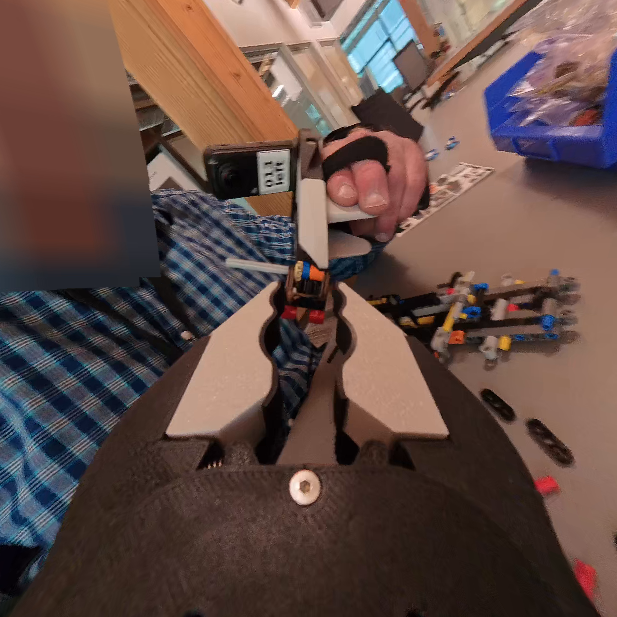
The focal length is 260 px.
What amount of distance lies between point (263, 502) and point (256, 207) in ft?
2.502

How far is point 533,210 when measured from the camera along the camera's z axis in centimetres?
26.6

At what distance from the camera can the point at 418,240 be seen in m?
0.398

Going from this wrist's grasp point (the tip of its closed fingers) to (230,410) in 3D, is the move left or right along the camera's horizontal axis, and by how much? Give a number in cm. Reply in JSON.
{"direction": "left", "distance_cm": 2.1}

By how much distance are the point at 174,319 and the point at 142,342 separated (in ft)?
0.111

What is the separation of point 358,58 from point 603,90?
654.3 cm

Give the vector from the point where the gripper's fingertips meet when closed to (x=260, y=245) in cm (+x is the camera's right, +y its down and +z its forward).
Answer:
(-7.9, -8.9, 27.4)

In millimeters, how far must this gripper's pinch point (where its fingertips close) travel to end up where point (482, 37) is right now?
1801

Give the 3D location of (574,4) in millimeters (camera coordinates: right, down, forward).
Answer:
(241, -276, 235)

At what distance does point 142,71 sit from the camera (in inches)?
23.72

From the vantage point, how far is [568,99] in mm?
254

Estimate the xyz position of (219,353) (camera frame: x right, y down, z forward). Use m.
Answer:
(-0.029, 0.015, 0.085)

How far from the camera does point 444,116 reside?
0.967 meters

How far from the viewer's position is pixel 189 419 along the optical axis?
6.5 cm

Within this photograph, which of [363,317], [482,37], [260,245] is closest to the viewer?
[363,317]

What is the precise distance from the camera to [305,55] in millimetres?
4032

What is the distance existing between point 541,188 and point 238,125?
0.602 m

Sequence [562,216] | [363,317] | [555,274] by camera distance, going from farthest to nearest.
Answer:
[562,216] → [555,274] → [363,317]

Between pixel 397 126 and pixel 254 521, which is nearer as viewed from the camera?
pixel 254 521

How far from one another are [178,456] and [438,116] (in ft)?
4.666

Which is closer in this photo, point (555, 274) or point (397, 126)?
point (555, 274)

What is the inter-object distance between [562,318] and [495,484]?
15.9cm

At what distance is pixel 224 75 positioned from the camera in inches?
22.63

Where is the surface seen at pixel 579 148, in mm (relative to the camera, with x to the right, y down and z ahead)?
(226, -133, 216)

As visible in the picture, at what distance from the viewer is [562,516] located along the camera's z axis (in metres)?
0.115

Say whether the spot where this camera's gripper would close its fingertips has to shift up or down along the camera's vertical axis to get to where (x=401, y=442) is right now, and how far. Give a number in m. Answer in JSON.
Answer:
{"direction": "down", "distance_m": 0.047}

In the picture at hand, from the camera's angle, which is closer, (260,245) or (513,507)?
(513,507)
